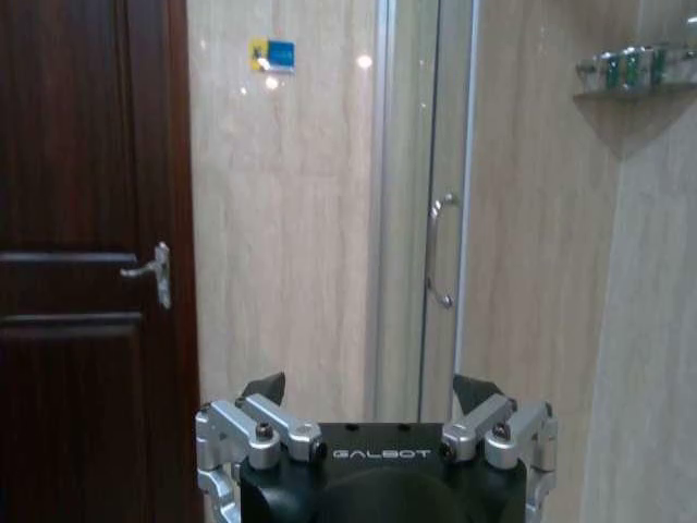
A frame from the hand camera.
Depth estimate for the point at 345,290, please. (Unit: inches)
Approx. 42.6 in

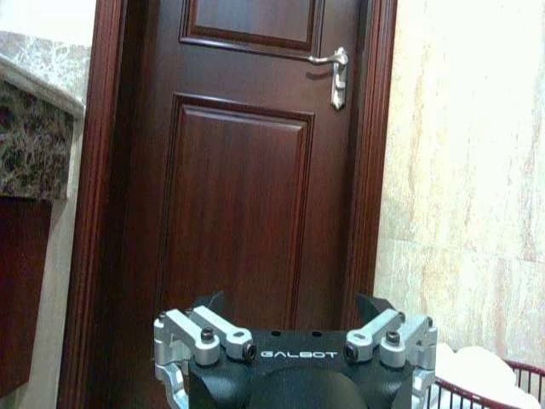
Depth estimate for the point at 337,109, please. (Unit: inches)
Approx. 33.4 in

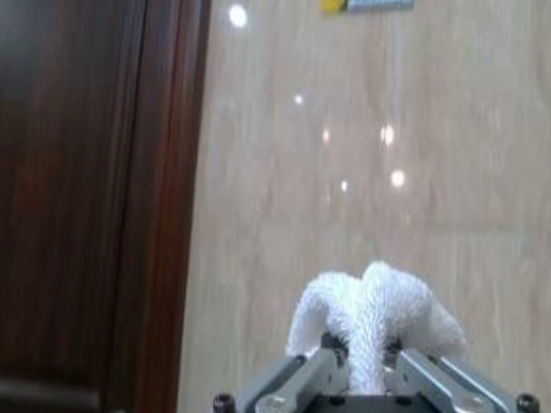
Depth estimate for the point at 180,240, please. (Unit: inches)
Approx. 26.8 in

